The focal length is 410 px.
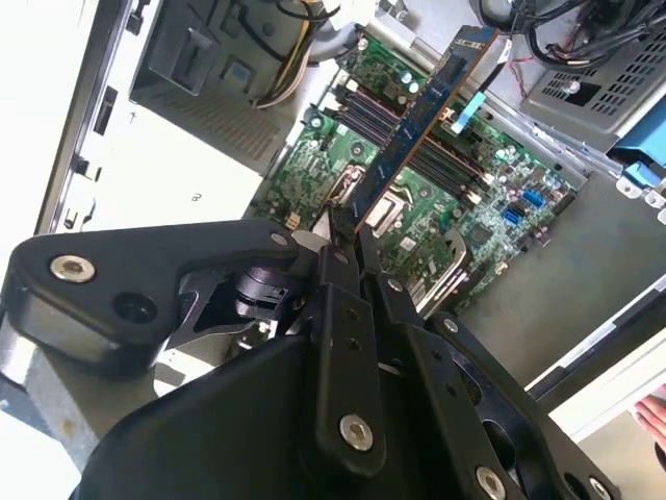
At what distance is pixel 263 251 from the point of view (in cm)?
10.1

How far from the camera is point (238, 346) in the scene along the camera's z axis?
0.30 metres

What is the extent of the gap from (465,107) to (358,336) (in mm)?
300

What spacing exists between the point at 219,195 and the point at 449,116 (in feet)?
0.69

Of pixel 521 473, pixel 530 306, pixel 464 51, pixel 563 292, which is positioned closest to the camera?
pixel 521 473

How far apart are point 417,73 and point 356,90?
0.180ft

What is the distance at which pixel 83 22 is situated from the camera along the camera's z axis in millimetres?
190

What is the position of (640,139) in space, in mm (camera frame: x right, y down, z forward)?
(167, -60, 221)

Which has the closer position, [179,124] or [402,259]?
[179,124]

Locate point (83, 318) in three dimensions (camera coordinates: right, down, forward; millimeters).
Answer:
(-37, 10, 61)

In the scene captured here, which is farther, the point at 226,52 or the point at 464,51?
the point at 226,52

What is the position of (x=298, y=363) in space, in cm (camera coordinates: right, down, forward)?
(-0.7, 2.2, 8.0)

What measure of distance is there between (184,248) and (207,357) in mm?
229

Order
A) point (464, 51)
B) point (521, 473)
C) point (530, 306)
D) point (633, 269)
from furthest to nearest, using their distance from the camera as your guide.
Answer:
point (530, 306), point (633, 269), point (464, 51), point (521, 473)

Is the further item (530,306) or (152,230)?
(530,306)

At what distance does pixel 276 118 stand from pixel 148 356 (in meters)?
0.31

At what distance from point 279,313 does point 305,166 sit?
28.3cm

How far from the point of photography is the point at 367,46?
0.33 metres

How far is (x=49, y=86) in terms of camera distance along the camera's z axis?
20.4 centimetres

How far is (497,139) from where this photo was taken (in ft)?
1.18

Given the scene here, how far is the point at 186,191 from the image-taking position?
0.794 ft

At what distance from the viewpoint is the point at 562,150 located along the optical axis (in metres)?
0.38

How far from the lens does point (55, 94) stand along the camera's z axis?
0.21 metres
